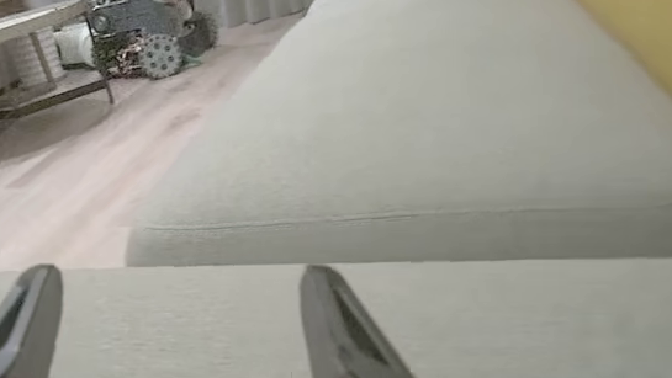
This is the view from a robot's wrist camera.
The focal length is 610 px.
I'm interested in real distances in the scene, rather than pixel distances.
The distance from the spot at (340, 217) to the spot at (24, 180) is 1620 mm.
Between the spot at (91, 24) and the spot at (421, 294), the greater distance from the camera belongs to the spot at (91, 24).
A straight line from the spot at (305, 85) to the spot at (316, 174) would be 262 mm long.
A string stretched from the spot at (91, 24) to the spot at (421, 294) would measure 3028 mm.
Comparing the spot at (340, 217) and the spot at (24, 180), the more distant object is the spot at (24, 180).
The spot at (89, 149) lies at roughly 1999 mm from the camera.
